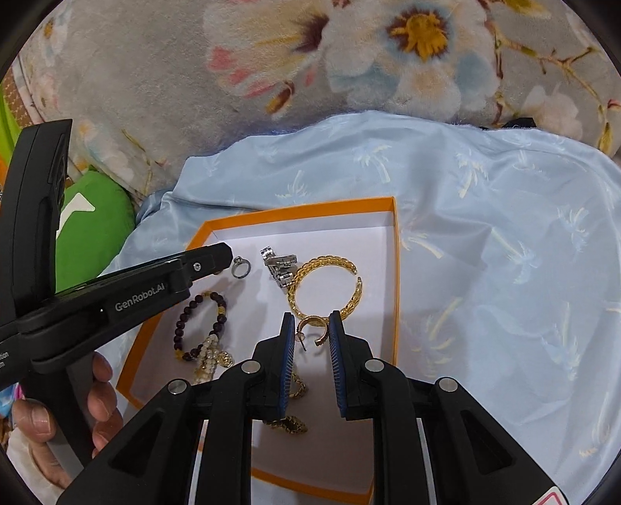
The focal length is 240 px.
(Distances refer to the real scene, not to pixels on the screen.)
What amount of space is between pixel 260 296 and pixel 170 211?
10.49 inches

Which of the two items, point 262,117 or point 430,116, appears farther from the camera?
point 262,117

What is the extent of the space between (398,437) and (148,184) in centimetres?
55.9

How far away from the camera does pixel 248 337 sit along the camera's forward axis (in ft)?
0.566

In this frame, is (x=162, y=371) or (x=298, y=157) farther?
(x=298, y=157)

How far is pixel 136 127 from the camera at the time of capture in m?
0.299

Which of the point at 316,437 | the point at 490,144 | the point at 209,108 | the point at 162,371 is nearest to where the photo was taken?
the point at 316,437

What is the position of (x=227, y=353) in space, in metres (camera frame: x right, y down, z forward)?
(-0.062, 0.075, 0.161)

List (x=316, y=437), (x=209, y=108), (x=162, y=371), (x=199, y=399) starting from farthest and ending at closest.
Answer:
(x=209, y=108)
(x=162, y=371)
(x=316, y=437)
(x=199, y=399)

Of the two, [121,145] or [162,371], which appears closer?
[162,371]

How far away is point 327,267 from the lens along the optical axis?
193 mm

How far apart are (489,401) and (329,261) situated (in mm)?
156

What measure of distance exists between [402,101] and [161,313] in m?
0.357

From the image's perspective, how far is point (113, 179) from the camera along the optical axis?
410 millimetres

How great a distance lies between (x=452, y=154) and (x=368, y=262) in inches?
5.13

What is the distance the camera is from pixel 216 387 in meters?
0.065

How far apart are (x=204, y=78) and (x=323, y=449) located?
0.402 m

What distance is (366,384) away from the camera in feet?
0.233

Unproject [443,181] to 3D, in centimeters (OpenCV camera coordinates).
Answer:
(11.5, -6.3, 18.0)

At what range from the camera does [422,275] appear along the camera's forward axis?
6.25 inches

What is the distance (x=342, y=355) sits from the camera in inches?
3.33

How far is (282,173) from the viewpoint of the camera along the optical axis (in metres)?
0.266

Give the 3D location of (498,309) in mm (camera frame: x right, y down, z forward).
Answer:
(120, 35, 117)
